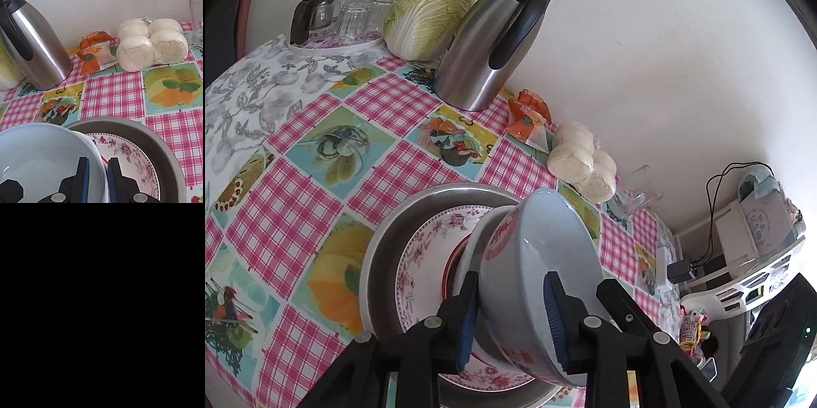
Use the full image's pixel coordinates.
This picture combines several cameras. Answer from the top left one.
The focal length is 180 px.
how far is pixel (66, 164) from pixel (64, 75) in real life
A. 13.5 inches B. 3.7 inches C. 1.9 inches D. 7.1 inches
A
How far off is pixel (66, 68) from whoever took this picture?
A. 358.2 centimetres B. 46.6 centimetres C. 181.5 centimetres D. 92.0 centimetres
B
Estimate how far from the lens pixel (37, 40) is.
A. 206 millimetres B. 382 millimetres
B
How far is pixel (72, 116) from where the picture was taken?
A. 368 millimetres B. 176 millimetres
A
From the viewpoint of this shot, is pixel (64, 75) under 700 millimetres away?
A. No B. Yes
B
